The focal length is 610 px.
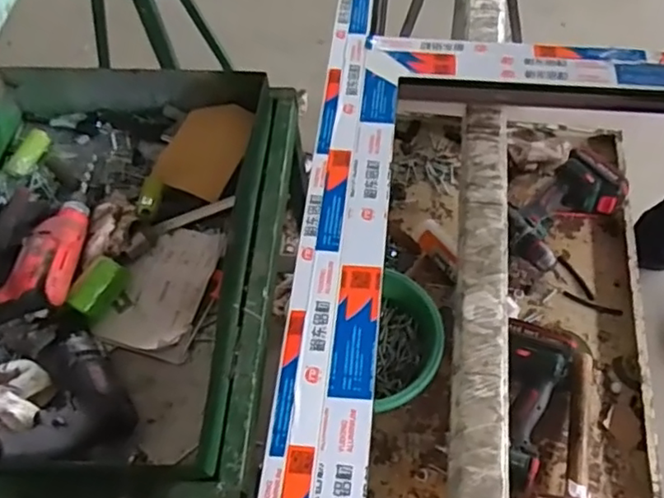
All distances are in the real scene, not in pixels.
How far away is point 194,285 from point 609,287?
668mm

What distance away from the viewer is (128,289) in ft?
3.11

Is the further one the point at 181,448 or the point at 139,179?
the point at 139,179

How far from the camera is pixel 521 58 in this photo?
0.87 m

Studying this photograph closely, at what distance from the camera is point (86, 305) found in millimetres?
911

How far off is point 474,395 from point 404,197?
1.753 ft

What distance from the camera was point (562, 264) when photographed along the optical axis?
1.01 m

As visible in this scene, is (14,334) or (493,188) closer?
(493,188)

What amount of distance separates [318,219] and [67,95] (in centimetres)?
68.6

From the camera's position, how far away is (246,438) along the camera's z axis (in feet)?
2.55

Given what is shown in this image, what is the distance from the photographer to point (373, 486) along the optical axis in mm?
838

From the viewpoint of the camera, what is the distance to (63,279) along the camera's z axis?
88.7 cm

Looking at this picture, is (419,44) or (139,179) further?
(139,179)

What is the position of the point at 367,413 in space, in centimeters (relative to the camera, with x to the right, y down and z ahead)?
(3.7, 16.3, 59.0)

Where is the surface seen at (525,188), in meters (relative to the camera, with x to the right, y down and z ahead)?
(0.368, -0.112, 1.141)

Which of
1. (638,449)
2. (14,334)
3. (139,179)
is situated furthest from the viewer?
(139,179)

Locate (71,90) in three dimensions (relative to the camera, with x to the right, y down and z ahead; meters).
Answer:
(-0.464, -0.281, 1.174)

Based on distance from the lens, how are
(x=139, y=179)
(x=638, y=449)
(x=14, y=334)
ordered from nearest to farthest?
(x=638, y=449), (x=14, y=334), (x=139, y=179)

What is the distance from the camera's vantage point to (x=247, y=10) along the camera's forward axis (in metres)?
2.36

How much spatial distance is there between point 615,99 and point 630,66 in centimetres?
4.6

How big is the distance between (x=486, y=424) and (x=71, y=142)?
883 mm

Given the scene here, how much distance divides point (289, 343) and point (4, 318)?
0.48 metres

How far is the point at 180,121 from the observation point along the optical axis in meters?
1.15
